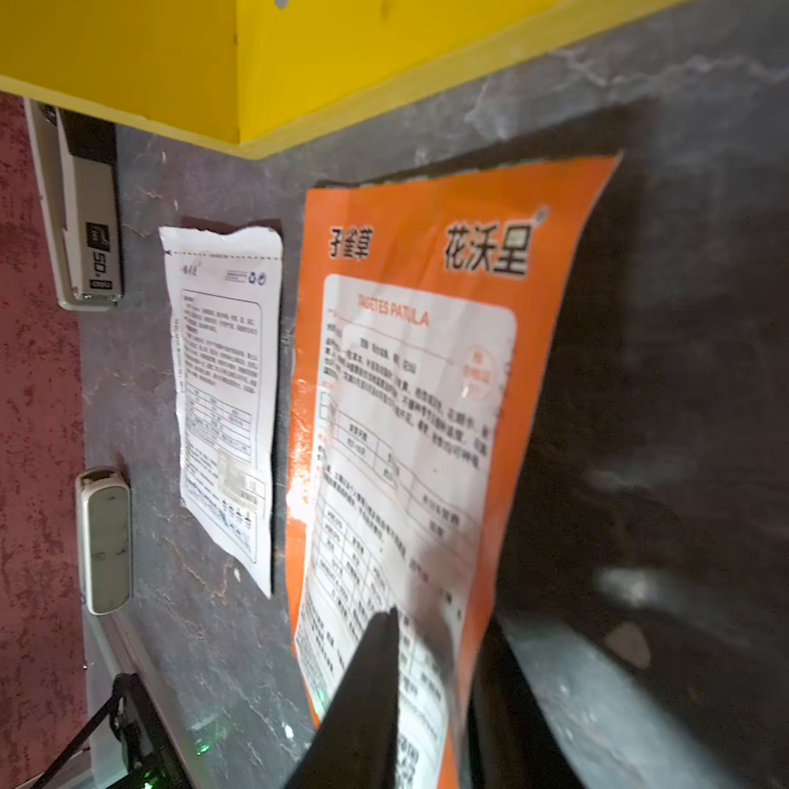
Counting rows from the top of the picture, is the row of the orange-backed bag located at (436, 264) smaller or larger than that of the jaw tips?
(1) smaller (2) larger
(1) smaller
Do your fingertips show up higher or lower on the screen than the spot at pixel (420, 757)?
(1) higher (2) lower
(1) higher
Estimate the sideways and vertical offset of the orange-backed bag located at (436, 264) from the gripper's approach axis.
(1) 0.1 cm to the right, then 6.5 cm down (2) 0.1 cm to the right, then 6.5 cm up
(2) 0.1 cm to the right, then 6.5 cm up
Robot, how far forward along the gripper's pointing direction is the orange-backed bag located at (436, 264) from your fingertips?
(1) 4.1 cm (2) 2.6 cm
(1) 4.1 cm
